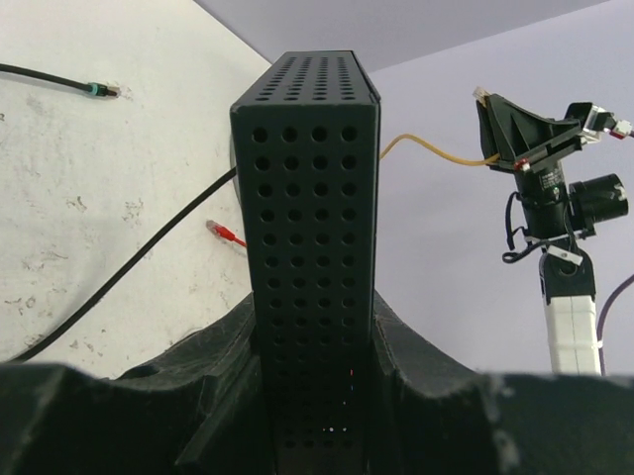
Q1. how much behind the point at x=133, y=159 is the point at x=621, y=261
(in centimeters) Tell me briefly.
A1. Roughly 30.1 cm farther from the camera.

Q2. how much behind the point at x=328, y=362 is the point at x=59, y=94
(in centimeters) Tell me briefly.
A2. Roughly 35.5 cm farther from the camera.

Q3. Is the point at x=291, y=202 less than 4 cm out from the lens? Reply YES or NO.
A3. NO.

